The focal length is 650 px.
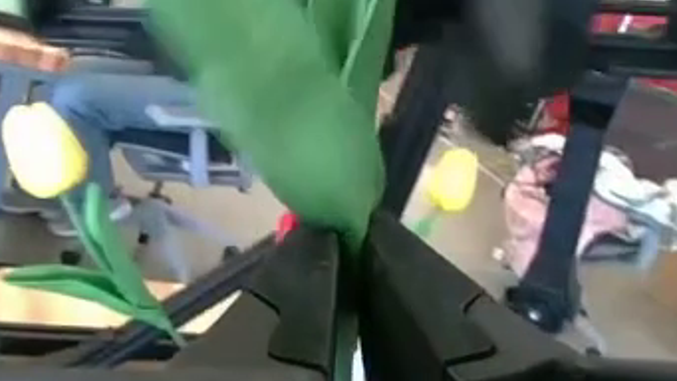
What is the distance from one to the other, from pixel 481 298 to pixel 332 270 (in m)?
0.018

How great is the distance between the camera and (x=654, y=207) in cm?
258.0

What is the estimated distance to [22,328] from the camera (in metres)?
0.553

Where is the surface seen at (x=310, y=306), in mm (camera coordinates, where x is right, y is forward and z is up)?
(-3, 72, -13)

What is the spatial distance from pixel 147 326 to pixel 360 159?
47.0 centimetres

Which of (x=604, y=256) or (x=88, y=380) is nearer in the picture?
(x=88, y=380)

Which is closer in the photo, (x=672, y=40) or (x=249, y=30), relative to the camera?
(x=249, y=30)

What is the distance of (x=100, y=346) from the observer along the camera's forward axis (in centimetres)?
52.3

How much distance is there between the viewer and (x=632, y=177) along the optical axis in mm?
2688

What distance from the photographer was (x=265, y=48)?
0.093m

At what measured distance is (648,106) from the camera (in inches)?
113.36

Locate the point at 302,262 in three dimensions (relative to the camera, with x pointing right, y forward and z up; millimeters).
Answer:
(-5, 83, -9)

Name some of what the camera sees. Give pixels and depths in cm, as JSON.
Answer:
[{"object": "leaves", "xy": [332, 127], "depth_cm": 9.7}]

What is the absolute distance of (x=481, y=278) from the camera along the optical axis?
3.126m

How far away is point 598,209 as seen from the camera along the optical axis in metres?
2.625

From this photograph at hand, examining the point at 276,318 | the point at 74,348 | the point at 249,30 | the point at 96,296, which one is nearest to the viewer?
the point at 276,318

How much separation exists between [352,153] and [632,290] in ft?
13.358
